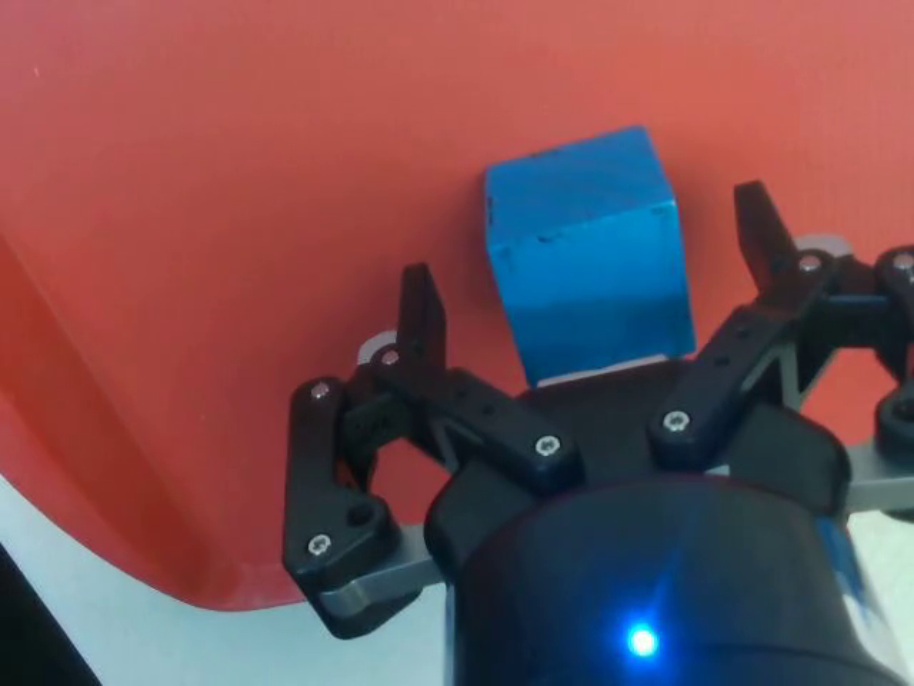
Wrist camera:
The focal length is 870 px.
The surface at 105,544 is 0.028 metres above the table.
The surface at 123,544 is 0.026 metres above the table.
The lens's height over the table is 0.238 metres.
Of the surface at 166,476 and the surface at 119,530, the surface at 166,476 is lower.
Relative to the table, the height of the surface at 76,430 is 0.017 metres.
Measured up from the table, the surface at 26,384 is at 0.021 metres.
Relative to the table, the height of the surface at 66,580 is 0.000 metres.
